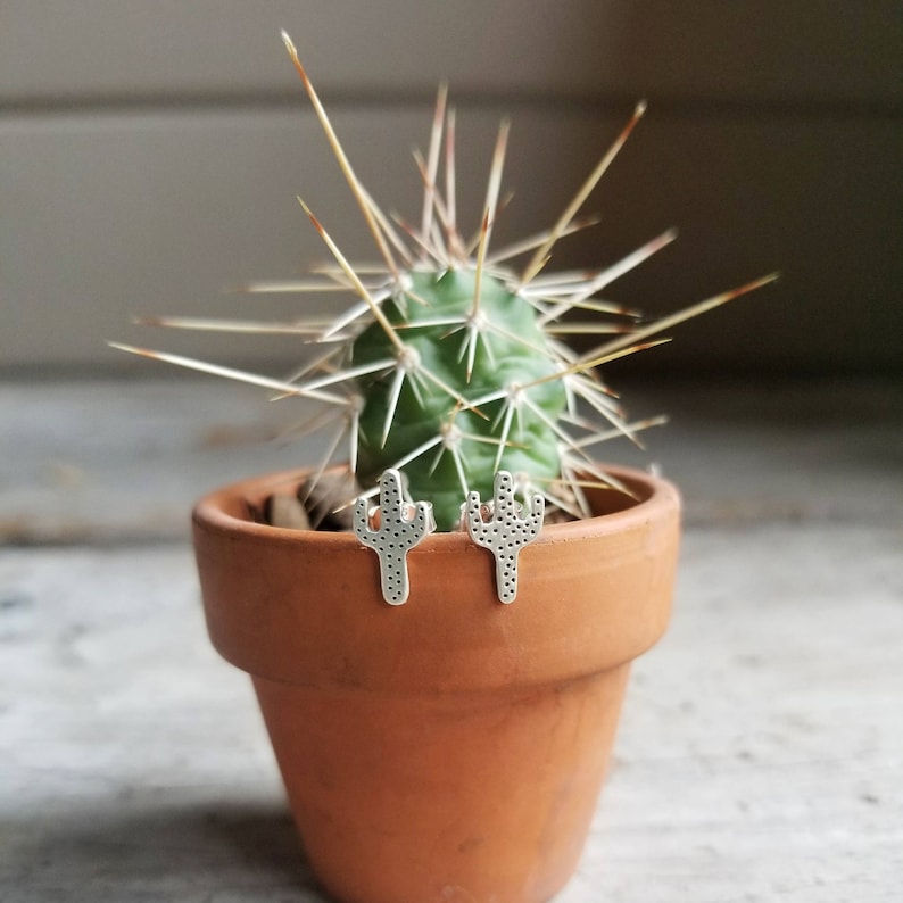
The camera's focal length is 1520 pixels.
How far apart, point to point, are point (x=354, y=620) and the cactus stud earring at (x=392, y=533), in centimeters?
0.9

How far apart, point to point, are point (x=325, y=750) and the cactus at (x=462, y=344), in centimeters?
4.0

How far apart, point to point, are point (x=249, y=591) and point (x=466, y=734), in centimeters?
2.3

What's the z-distance of the cactus at (x=462, y=344) from the camera, in centimeters?
14.1

I want to know how far point (x=354, y=620) is from the camera. I need it in centimeters.
13.1

